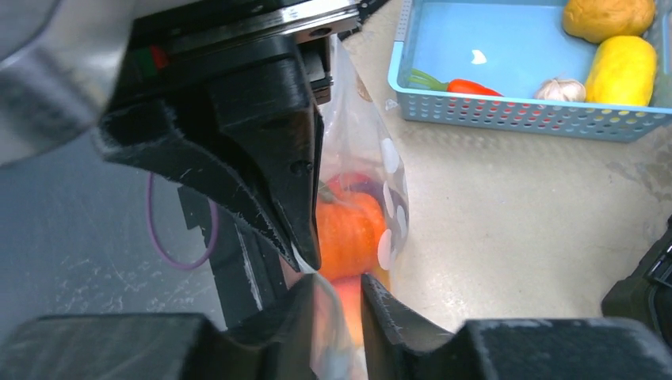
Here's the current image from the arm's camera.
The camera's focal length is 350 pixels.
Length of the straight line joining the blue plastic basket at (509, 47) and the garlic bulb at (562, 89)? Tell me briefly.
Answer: The distance is about 10.8 centimetres.
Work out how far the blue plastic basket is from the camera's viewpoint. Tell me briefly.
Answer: Close to 45.3 centimetres.
